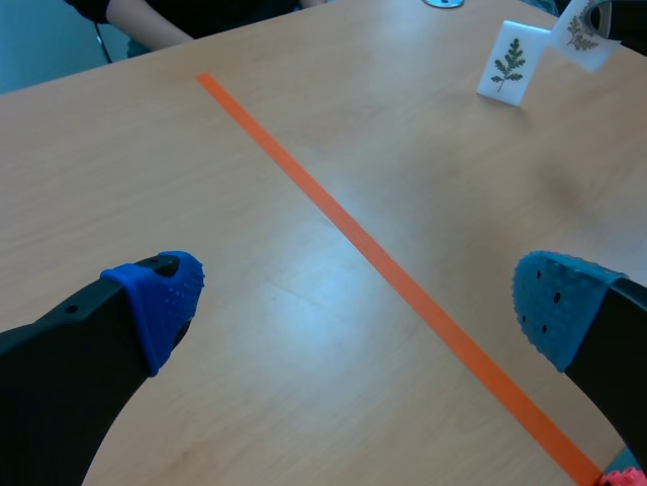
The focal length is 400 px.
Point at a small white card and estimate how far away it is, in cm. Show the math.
Pixel: (520, 46)
Edge pixels: (490, 53), (533, 70)
Span in the image = √((533 - 490)² + (70 - 53)²) = 46 px
Actual span ≈ 5.7 cm
Distance = focal length × actual span / span in the image = 400 × 5.7 / 46 = 49.6 cm
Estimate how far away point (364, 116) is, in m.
0.495
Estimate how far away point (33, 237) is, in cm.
36.9
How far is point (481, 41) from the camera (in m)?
0.627
